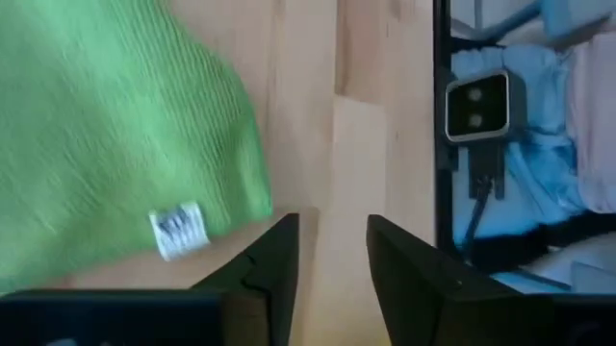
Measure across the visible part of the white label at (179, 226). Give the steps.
Actual size ~ 1.9 cm
Edge pixels: (174, 209), (187, 254)
Size in the image = sqrt((187 - 174)**2 + (254 - 209)**2) = 47 px
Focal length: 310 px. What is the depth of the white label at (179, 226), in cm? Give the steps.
Depth = focal length * actual size / size in the image = 310 * 1.9 / 47 = 12.5 cm
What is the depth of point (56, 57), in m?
0.106
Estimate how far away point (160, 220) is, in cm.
11.8
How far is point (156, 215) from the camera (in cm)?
11.8
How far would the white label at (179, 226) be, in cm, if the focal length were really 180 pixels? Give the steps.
Depth = focal length * actual size / size in the image = 180 * 1.9 / 47 = 7.3 cm
